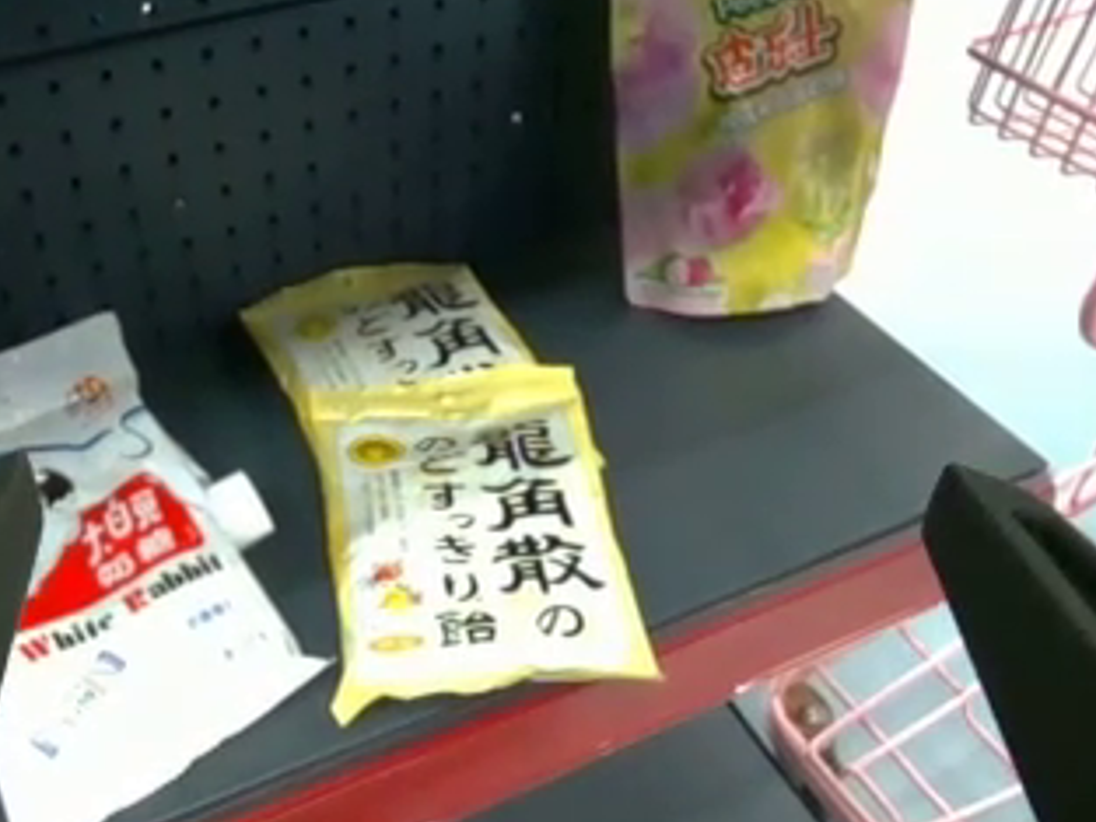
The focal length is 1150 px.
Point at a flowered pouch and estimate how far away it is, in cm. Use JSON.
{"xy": [758, 96], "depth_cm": 58.7}
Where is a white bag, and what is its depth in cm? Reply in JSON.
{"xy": [75, 585], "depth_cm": 46.5}
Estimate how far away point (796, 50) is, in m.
0.585
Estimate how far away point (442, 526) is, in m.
0.506
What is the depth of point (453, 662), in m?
0.459
